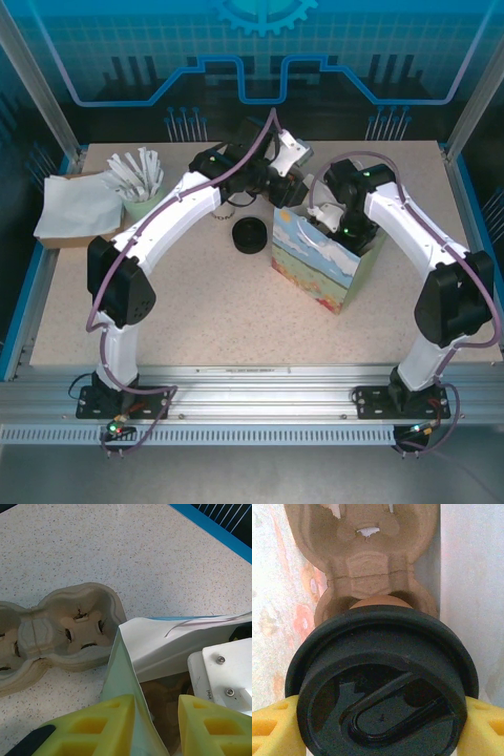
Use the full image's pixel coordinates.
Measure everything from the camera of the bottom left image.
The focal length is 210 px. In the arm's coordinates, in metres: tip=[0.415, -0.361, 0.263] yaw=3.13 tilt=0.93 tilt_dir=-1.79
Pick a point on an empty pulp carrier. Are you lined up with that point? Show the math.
Empty pulp carrier: at (54, 630)
Spot straight below the gripper: (114, 717)
Gap right in the image ≈ -0.089 m
Gap up in the image ≈ 0.094 m
Image right, in the arm's axes = (cos(yaw), sin(yaw)) = (cos(3.13), sin(3.13)) = (-1.000, 0.012)
Image up, in the arm's axes = (-sin(yaw), cos(yaw)) = (-0.012, -1.000)
Move = gap right × image right + gap up × image up = -0.089 × (-1.000, 0.012) + 0.094 × (-0.012, -1.000) = (0.088, -0.095) m
New position = tip + move = (0.415, -0.361) + (0.088, -0.095) = (0.503, -0.456) m
Length of the move = √(0.088² + (-0.095)²) = 0.129 m
Lined up (within 0.02 m)? 0.129 ≥ 0.02, so no
